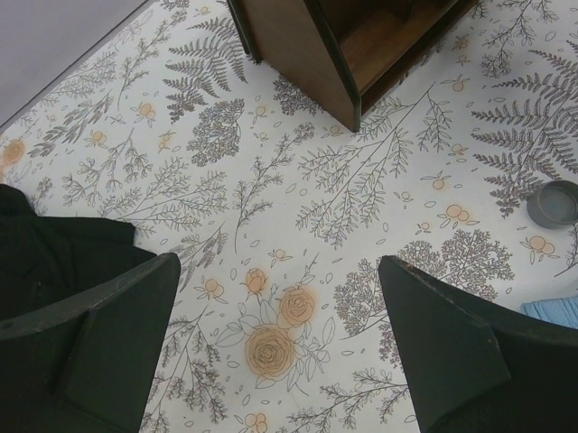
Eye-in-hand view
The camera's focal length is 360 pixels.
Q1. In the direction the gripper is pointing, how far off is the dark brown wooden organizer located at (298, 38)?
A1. 6.9 in.

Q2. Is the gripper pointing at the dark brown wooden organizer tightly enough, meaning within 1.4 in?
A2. Yes.

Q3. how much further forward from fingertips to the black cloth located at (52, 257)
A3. 3.5 in.

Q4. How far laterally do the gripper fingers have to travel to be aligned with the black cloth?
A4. Left 7.9 in.

